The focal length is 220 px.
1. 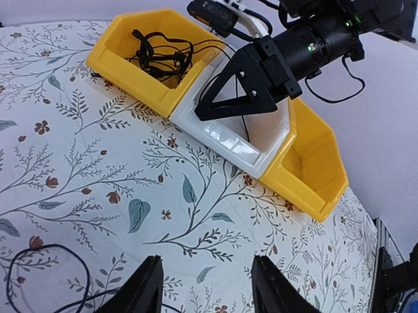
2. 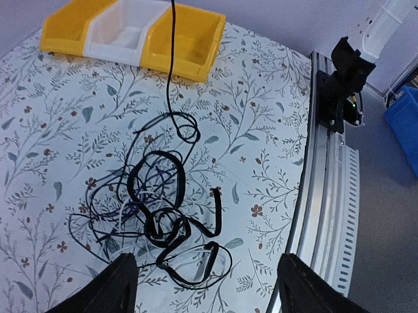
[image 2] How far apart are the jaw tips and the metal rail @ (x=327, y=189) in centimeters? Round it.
Close to 31 cm.
